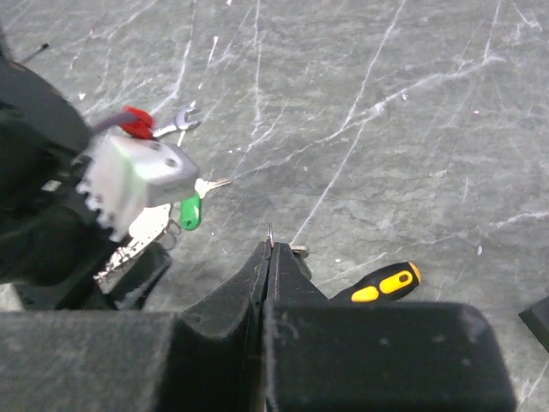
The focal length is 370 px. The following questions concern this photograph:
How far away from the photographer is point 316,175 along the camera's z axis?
399 mm

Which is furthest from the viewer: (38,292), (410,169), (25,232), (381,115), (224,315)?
(381,115)

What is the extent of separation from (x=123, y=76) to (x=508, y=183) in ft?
1.646

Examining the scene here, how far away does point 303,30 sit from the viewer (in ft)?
1.605

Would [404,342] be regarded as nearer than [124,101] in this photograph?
Yes

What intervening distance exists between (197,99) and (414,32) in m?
0.283

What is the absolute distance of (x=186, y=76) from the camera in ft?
1.648

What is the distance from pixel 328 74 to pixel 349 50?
0.044m

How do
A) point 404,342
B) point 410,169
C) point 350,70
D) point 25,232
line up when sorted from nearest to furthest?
point 404,342 → point 25,232 → point 410,169 → point 350,70

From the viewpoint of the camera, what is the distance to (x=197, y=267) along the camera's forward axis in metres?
0.388

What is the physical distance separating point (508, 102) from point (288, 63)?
257 mm

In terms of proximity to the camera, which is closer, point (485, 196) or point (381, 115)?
point (485, 196)

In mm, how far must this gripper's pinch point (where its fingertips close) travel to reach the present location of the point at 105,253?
156

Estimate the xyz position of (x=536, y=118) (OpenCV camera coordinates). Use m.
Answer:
(0.269, -0.089, 0.368)

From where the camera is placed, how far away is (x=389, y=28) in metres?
0.458

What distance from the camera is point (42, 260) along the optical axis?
233 millimetres

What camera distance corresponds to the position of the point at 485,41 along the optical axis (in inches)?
16.47

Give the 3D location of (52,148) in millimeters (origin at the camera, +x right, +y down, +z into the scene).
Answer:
(-102, -26, 175)

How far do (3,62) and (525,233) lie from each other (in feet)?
1.291

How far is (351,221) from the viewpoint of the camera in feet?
1.213

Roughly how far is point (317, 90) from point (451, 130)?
0.159 meters

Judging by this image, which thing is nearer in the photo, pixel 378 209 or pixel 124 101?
pixel 378 209

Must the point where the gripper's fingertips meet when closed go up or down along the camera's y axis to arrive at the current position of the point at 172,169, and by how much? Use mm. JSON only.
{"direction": "up", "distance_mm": 43}

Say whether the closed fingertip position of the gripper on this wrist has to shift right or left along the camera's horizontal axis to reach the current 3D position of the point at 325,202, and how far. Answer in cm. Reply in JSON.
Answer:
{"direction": "right", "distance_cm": 5.3}

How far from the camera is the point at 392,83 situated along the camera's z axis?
0.424 m

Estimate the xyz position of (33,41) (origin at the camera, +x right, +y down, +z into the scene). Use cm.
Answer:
(-39.2, -26.7, 61.3)

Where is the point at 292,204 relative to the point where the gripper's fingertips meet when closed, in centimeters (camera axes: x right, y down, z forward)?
(1.9, -1.9, 24.2)
